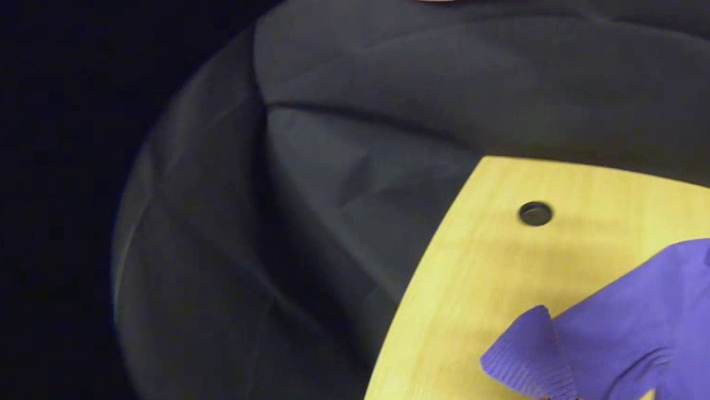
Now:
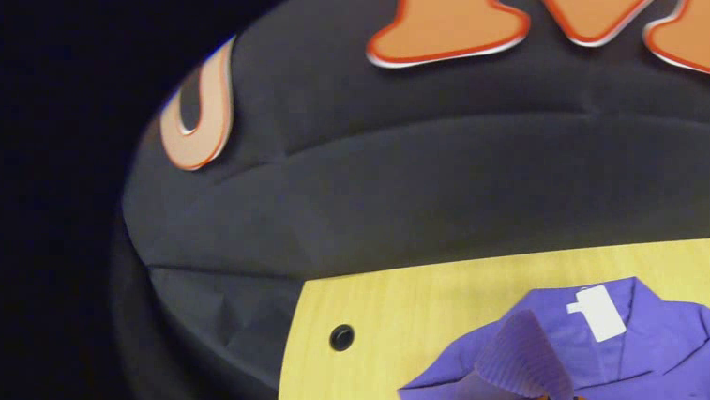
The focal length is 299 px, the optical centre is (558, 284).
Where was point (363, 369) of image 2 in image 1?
[563, 246]
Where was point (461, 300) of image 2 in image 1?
[677, 210]
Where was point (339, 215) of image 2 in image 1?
[606, 87]
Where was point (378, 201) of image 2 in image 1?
[660, 89]
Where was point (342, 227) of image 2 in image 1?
[597, 100]
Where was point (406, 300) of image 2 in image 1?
[620, 195]
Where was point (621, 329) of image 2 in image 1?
out of view
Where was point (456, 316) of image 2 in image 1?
[676, 223]
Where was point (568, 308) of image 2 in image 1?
out of view
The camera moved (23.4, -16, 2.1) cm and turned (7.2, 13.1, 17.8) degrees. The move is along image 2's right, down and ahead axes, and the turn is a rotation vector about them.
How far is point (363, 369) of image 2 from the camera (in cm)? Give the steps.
Match in image 1: (563, 246)
Lens distortion: too large to triangulate
Depth by eye ≈ 42.9 cm
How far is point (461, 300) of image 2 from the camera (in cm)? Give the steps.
Match in image 1: (677, 210)
Lens distortion: too large to triangulate
Depth by eye ≈ 52.5 cm
